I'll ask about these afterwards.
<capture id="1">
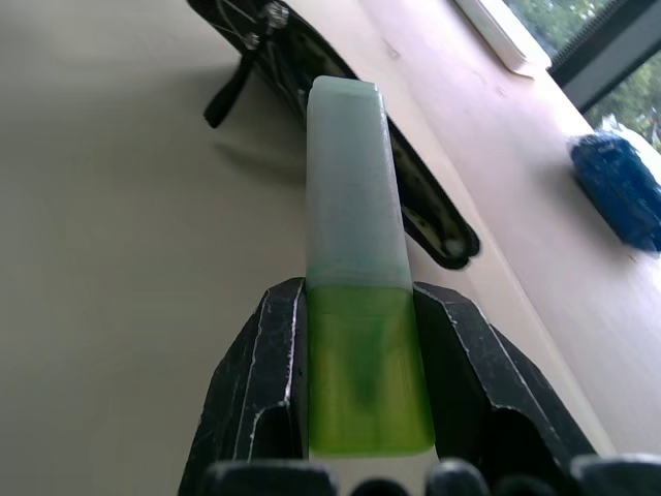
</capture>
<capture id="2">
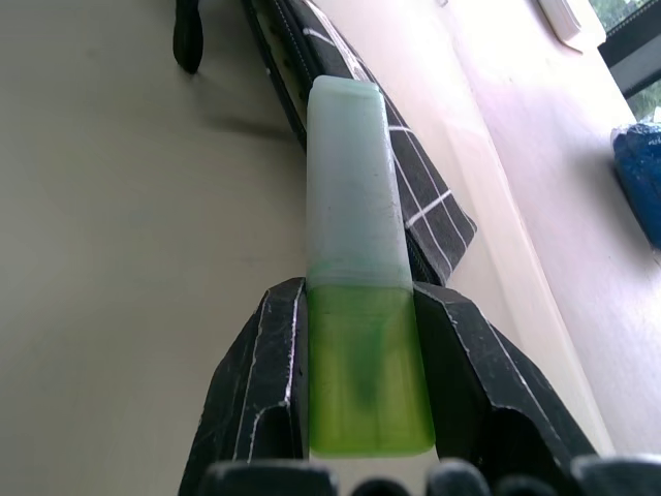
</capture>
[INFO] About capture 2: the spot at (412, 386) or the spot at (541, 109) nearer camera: The spot at (412, 386)
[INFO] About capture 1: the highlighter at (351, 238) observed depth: 4 inches
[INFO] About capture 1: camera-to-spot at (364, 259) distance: 4 inches
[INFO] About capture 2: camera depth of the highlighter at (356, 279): 4 inches
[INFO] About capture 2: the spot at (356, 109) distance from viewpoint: 5 inches
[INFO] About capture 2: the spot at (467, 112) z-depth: 12 inches
